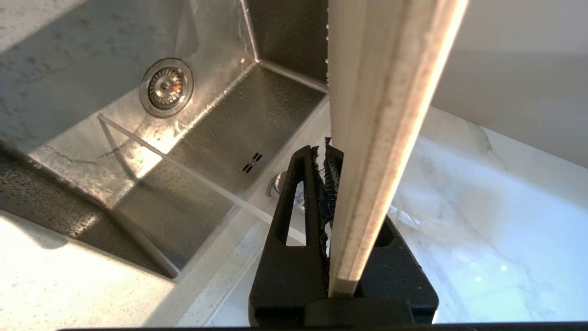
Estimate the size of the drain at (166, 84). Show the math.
Physical span ≈ 11.2 cm
Edge pixels: (166, 58), (166, 116)
Span in the image = 116 − 58 = 58 px
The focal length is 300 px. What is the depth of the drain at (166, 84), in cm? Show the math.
Depth = focal length × physical span ÷ span in the image = 300 × 11.2 ÷ 58 = 57.9 cm
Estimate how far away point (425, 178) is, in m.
0.664
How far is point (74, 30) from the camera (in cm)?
39.2
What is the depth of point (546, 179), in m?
0.638
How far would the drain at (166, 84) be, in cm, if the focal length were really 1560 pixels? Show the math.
Depth = focal length × physical span ÷ span in the image = 1560 × 11.2 ÷ 58 = 301.2 cm
